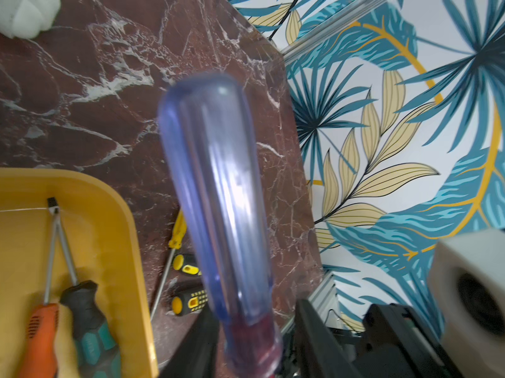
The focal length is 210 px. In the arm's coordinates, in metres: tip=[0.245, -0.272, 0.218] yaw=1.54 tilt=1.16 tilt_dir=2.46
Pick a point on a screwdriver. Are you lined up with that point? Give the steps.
Screwdriver: at (98, 352)
Spot straight below the gripper: (256, 308)
Offset right in the picture ≈ 0.008 m (as if seen from straight overhead; perspective puts the point's pixel left of the landing spot)
Offset up in the picture ≈ -0.047 m
Picture right, in the arm's axes = (cos(yaw), sin(yaw)) = (cos(1.54), sin(1.54)) = (0.031, 1.000)
Picture up, in the arm's axes = (-sin(yaw), cos(yaw)) = (-1.000, 0.031)
Move = offset right * picture right + offset up * picture up = 0.008 * (0.031, 1.000) + (-0.047) * (-1.000, 0.031) = (0.047, 0.007) m
Target = tip + move = (0.245, -0.272) + (0.047, 0.007) = (0.292, -0.265) m
Distance to move = sqrt(0.047^2 + 0.007^2) = 0.048 m
Lined up (within 0.02 m)? 0.048 >= 0.02, so no
